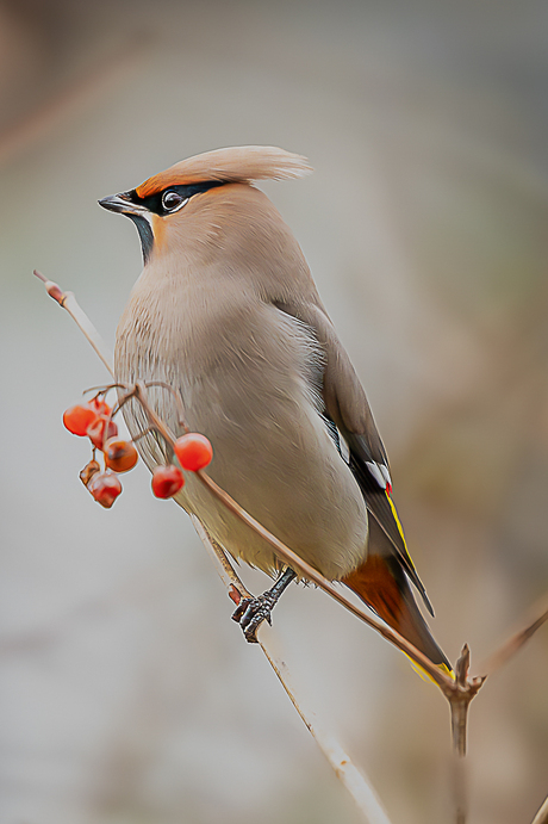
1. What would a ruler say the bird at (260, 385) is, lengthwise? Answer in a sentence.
Along its longest axis, the bird at (260, 385) measures 188 millimeters.
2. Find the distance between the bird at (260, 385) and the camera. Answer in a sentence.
By my estimate, the bird at (260, 385) is 324 millimeters from the camera.
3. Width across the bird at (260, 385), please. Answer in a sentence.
The width across the bird at (260, 385) works out to 73 millimeters.
